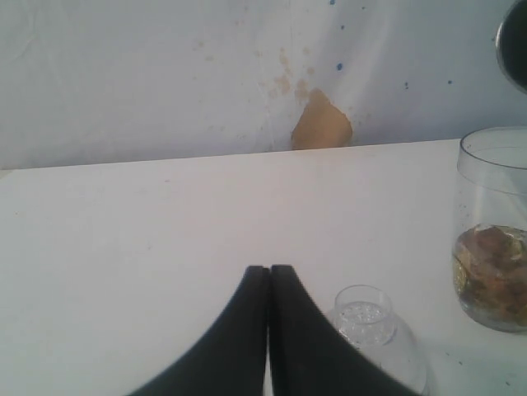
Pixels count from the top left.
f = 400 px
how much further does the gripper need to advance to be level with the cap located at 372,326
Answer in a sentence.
The axial distance from the jaws to the cap located at 372,326 is 13.5cm.

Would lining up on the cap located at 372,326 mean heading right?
yes

